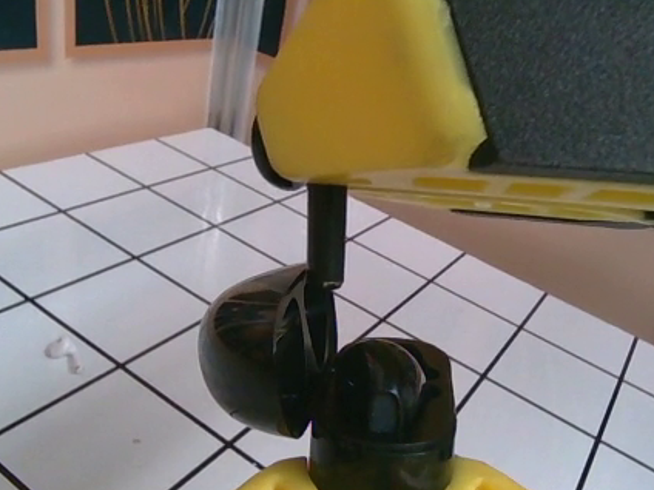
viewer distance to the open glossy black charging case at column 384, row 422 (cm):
7.7
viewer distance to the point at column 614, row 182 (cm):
6.8
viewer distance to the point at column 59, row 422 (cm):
37.3
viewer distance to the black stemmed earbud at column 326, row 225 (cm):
9.7
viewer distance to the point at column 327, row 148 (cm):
8.4
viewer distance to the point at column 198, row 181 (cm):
70.1
